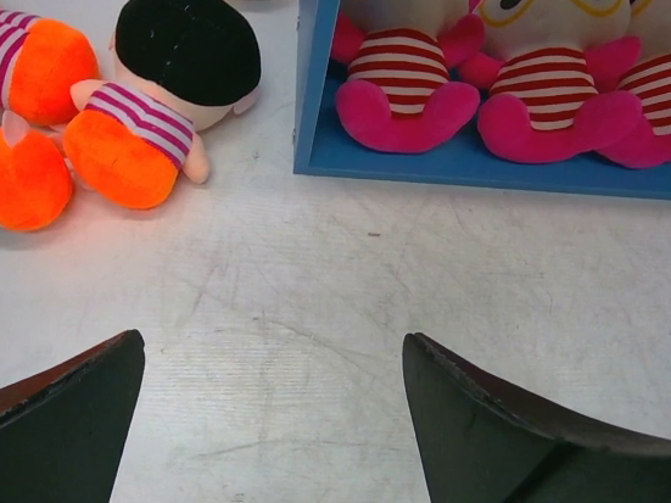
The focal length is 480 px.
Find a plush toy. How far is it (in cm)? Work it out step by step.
Location: (557, 43)
Endpoints: (462, 76), (620, 76)
Size in the image = 620 - 462 = 158 px
Physical size: about 12.2 cm
Distance = focal length * physical size / size in the image = 480 * 12.2 / 158 = 37.1 cm
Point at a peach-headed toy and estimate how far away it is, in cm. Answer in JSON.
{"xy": [3, 177], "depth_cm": 31.5}
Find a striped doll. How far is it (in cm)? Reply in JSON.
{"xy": [654, 144], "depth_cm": 38.9}
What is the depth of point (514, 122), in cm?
37.0
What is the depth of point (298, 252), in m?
0.40
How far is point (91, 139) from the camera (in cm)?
33.6
